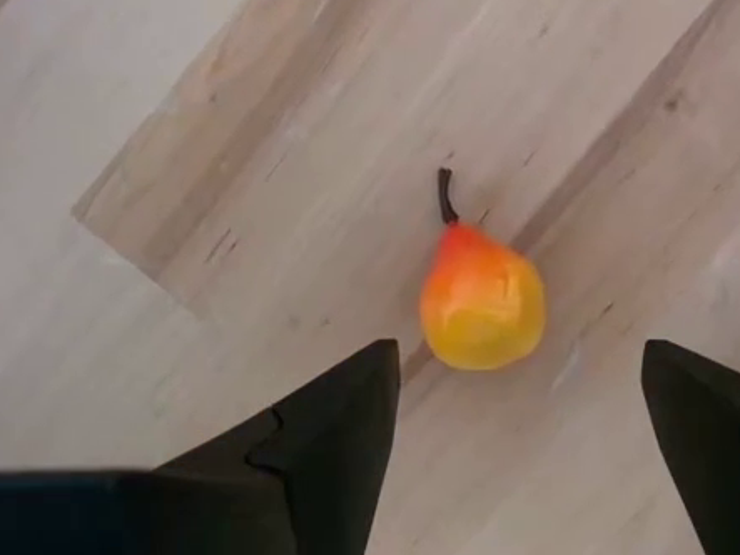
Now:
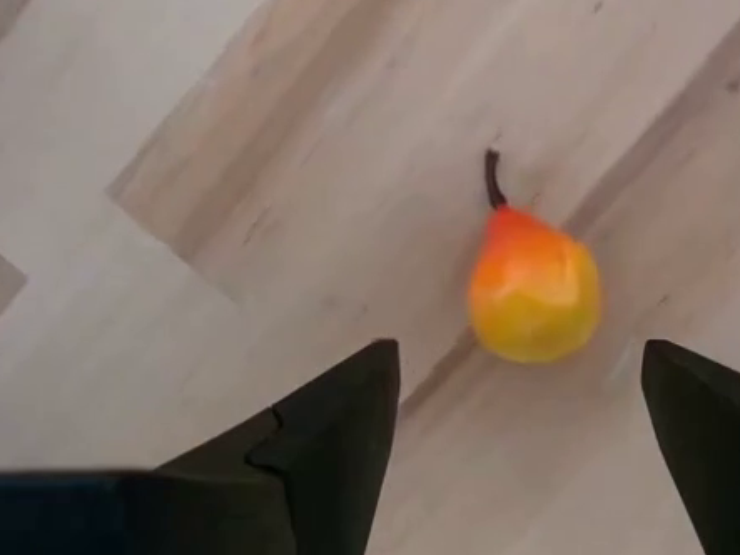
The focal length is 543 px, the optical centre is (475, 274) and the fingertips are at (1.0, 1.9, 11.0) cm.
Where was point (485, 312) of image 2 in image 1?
[436, 325]
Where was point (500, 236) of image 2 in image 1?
[451, 252]
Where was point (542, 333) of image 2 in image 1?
[489, 344]
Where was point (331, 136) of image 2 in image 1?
[290, 159]
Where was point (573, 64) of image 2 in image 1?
[521, 86]
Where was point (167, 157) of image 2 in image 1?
[129, 182]
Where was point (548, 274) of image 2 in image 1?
[496, 289]
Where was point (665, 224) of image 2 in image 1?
[608, 238]
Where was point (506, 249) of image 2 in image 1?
[457, 265]
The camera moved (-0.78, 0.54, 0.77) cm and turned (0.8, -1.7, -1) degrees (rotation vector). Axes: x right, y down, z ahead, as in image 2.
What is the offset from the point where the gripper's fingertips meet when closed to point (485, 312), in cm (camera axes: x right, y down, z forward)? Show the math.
Same point in image 1: (436, 325)
Lens distortion: small
Without the rotation = (436, 325) rotated by (-0.8, 1.7, 1) degrees = (451, 332)
Disparity in x = 451 − 485 = -34 px
Pixels from centre = 451 − 475 = -24 px
Depth = (focal length × move right − pixels from centre × move ahead) ÷ disparity = (543 × (-0.78) − (-24) × 0.77) ÷ (-34) = (-423.54 − (-18.48)) ÷ (-34) = -405.06 ÷ (-34) = 11.9 cm
Right of the camera = (x − centre x) × depth ÷ focal length = (485 − 475) × 11.9 ÷ 543 = 0.2 cm
Down from the camera = (y − centre y) × depth ÷ focal length = (312 − 274) × 11.9 ÷ 543 = 0.8 cm
Offset = (right, down, depth) − fingertips = (0.2, 0.8, 11.9) − (1.0, 1.9, 11.0) = (-0.8, -1.1, 0.9) cm
Between the fingers? maybe
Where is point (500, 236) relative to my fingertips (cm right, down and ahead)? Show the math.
Same point in image 1: (451, 252)
Lens distortion: small
Without the rotation = (451, 252) rotated by (-0.8, 1.7, 1) degrees = (467, 259)
Disparity in x = 467 − 500 = -33 px
Pixels from centre = 467 − 475 = -8 px
Depth = (focal length × move right − pixels from centre × move ahead) ÷ disparity = (543 × (-0.78) − (-8) × 0.77) ÷ (-33) = (-423.54 − (-6.16)) ÷ (-33) = -417.38 ÷ (-33) = 12.6 cm
Right of the camera = (x − centre x) × depth ÷ focal length = (500 − 475) × 12.6 ÷ 543 = 0.6 cm
Down from the camera = (y − centre y) × depth ÷ focal length = (236 − 274) × 12.6 ÷ 543 = -0.9 cm
Offset = (right, down, depth) − fingertips = (0.6, -0.9, 12.6) − (1.0, 1.9, 11.0) = (-0.4, -2.8, 1.6) cm
Between the fingers? no
